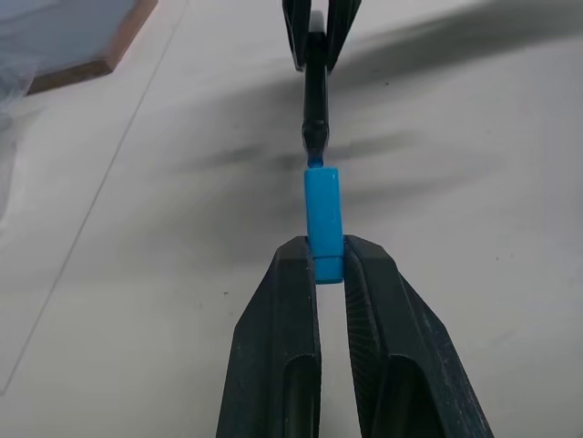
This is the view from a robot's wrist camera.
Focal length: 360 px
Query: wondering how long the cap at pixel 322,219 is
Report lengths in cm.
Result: 3.4 cm.
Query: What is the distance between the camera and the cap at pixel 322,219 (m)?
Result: 0.101 m.
